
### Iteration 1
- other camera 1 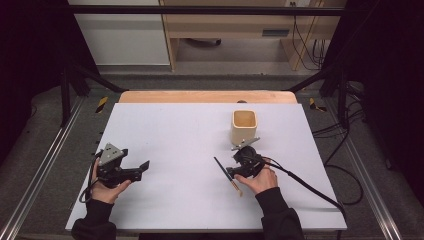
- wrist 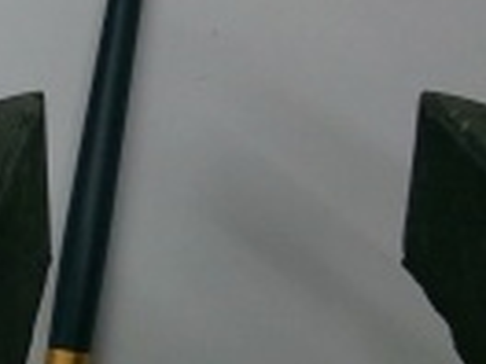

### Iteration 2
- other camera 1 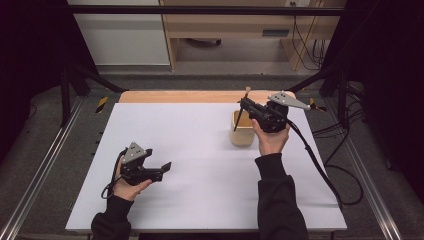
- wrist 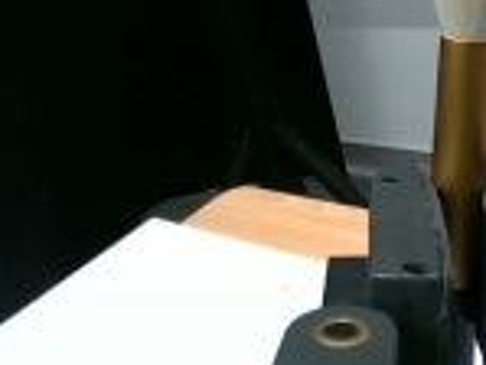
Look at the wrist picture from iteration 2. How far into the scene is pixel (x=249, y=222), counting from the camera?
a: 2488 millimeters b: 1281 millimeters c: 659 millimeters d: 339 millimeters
c
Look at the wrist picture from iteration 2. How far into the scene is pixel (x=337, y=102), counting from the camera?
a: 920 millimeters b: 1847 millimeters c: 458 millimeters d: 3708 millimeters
b
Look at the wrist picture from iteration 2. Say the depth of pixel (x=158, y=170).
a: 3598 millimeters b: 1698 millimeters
b
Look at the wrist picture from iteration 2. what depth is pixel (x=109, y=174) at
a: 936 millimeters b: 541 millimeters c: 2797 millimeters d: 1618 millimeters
d
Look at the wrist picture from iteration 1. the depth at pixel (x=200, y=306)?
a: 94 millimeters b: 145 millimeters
b
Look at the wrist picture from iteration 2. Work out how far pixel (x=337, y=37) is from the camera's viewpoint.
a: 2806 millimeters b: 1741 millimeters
b
